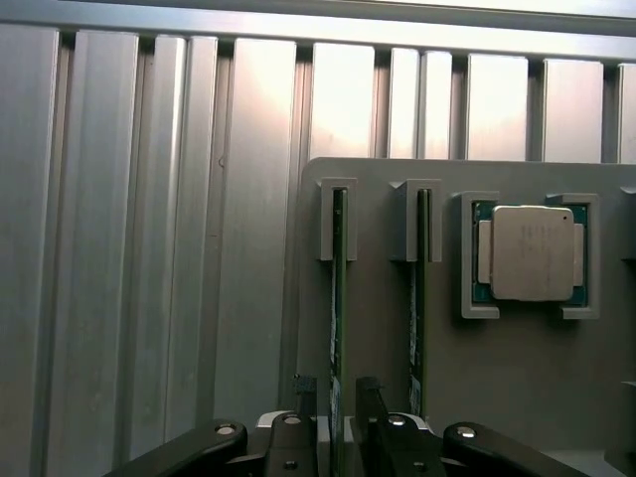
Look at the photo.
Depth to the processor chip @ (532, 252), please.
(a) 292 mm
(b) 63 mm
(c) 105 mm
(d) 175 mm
(d) 175 mm
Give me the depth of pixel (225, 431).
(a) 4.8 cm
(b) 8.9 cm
(b) 8.9 cm
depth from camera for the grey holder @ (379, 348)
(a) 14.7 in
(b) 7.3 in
(b) 7.3 in
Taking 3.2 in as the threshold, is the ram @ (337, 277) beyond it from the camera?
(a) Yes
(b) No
(a) Yes
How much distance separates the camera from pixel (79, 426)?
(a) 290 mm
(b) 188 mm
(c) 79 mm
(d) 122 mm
(b) 188 mm
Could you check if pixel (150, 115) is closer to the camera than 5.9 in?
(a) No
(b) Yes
(a) No
